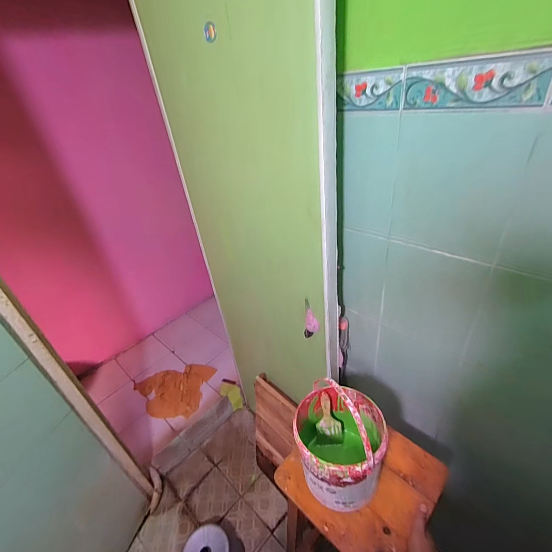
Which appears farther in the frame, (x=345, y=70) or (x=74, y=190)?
(x=74, y=190)

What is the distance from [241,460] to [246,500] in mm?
191

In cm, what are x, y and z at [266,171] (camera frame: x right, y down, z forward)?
(-2.3, -25.4, 73.8)

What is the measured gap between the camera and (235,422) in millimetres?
1816

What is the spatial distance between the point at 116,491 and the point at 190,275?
169.4 cm

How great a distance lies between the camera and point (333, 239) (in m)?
0.68

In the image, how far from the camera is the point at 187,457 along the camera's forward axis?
1702 mm

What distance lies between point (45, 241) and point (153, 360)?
3.648ft

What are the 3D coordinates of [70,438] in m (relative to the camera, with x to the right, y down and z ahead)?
(-0.711, 0.564, 1.052)

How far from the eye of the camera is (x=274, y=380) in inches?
51.53

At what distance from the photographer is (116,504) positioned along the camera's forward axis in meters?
1.29

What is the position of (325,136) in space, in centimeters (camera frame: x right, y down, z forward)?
(9.0, -25.5, 55.5)

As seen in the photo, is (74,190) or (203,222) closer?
(203,222)

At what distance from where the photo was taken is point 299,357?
104.1cm

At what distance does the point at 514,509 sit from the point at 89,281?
259.1 centimetres

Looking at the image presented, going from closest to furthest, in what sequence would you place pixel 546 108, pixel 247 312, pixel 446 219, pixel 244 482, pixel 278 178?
pixel 546 108
pixel 446 219
pixel 278 178
pixel 247 312
pixel 244 482

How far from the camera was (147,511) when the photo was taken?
1.51 metres

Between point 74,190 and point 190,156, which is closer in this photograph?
point 190,156

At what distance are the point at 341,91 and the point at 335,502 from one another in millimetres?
857

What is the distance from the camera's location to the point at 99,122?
1.94m

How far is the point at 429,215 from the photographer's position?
60.4cm

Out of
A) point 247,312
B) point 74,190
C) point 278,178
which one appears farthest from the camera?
point 74,190

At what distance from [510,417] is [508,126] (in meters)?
0.65
